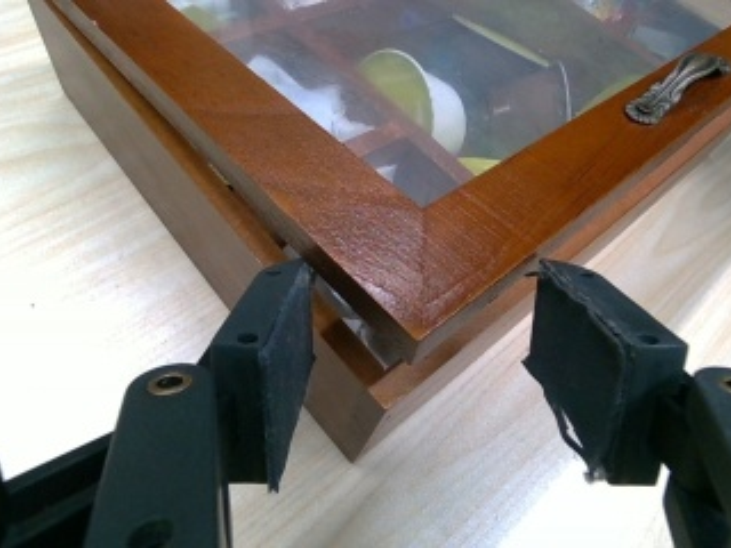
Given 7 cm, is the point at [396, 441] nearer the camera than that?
no
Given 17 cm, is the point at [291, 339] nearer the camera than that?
yes
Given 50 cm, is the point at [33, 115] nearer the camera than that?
yes
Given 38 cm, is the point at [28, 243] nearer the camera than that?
yes
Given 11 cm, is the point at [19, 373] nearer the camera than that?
no
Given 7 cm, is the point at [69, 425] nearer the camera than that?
no
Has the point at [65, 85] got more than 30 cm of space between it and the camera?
no
